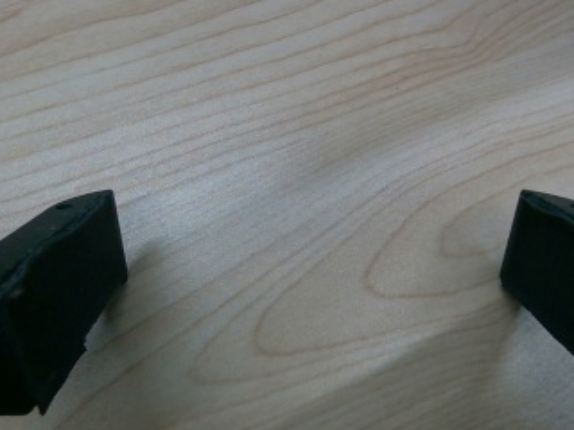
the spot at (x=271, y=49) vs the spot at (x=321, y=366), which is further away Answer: the spot at (x=271, y=49)
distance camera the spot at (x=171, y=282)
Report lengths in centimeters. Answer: 10.6 cm
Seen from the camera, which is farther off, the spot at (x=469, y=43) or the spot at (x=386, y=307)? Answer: the spot at (x=469, y=43)
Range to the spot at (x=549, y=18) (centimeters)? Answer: 14.3 cm
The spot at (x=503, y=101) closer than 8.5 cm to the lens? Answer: no
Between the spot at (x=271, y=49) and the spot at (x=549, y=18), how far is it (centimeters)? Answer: 10.4 cm
